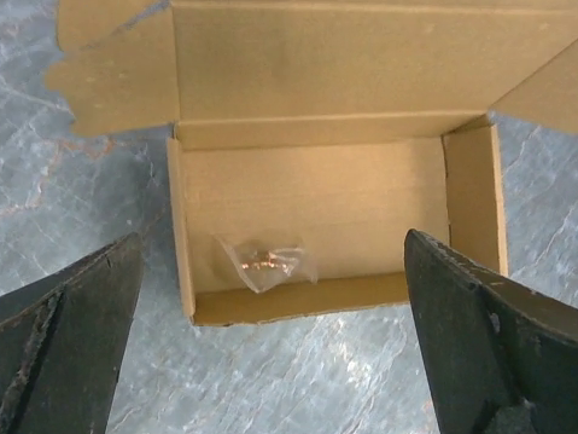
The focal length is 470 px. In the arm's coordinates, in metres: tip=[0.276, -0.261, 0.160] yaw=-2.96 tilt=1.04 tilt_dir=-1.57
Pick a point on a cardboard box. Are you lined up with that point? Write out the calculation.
Cardboard box: at (332, 48)
Going straight down, the gripper lands at: (208, 248)
Error right in the image ≈ 0.027 m
Error up in the image ≈ 0.072 m
Image right, in the arm's axes = (cos(yaw), sin(yaw)) = (cos(-2.96), sin(-2.96)) = (-0.984, -0.181)
Image up, in the arm's axes = (-sin(yaw), cos(yaw)) = (0.181, -0.984)
Move = error right × image right + error up × image up = 0.027 × (-0.984, -0.181) + 0.072 × (0.181, -0.984) = (-0.014, -0.076) m
New position = tip + move = (0.276, -0.261) + (-0.014, -0.076) = (0.262, -0.337) m
Length of the move = √((-0.014)² + (-0.076)²) = 0.077 m
Lined up (within 0.02 m)? 0.077 ≥ 0.02, so no
